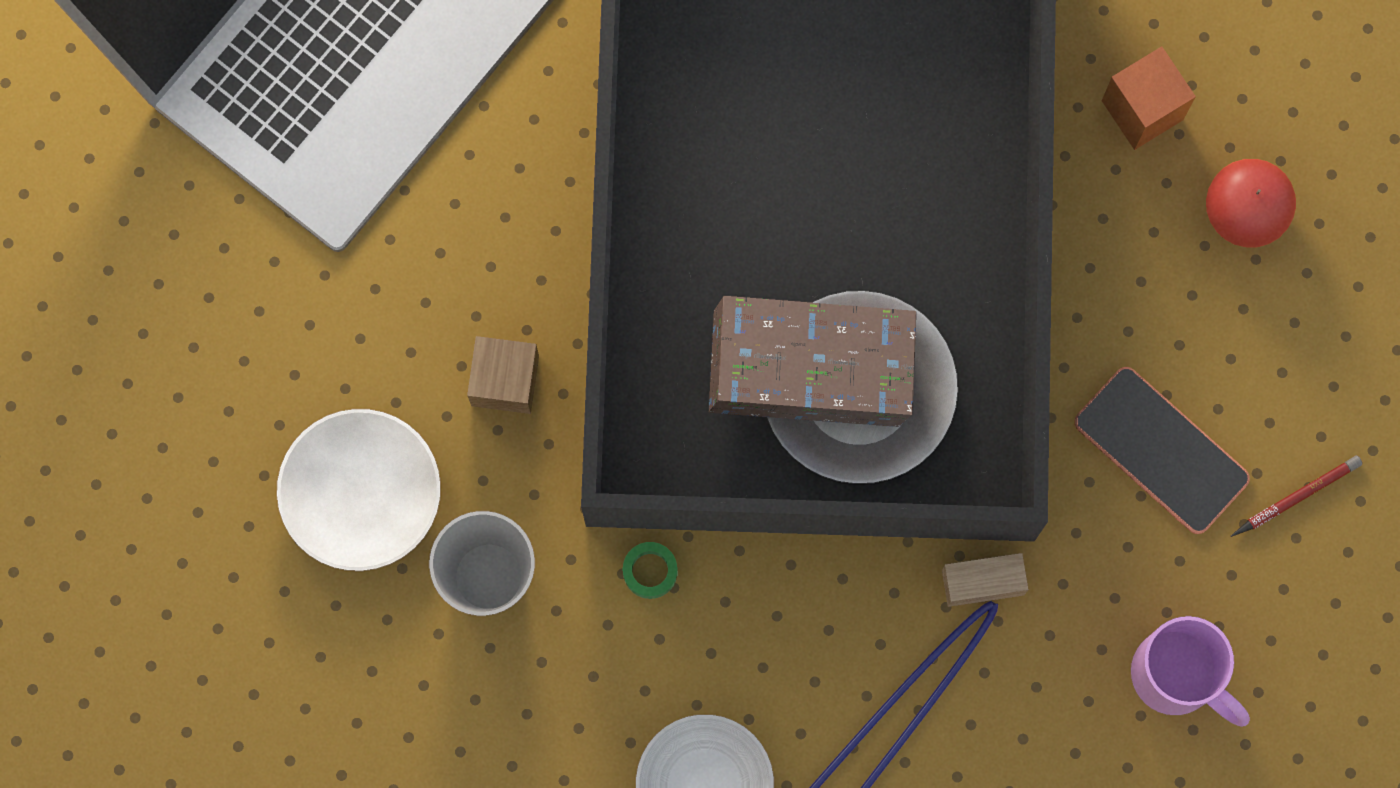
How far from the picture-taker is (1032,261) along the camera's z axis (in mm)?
3001

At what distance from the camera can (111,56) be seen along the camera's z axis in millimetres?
3008

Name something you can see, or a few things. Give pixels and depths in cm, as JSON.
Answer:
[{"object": "pen", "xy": [1300, 495], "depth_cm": 302.3}]

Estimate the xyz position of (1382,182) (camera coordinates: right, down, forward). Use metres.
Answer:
(0.620, -0.192, 3.085)

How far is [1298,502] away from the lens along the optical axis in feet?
9.93

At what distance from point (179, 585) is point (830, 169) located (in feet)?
2.28

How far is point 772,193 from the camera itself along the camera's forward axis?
3082mm

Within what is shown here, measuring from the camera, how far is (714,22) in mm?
3111

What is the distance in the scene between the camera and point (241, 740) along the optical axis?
3.00 metres

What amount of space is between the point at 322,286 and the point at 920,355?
21.37 inches

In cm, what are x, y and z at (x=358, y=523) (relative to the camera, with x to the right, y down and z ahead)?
(-30.4, 11.5, 302.7)

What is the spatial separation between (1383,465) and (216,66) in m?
1.11

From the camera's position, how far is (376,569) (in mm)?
3024

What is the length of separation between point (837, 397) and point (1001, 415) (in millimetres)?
173

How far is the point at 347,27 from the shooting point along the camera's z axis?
310.1 cm
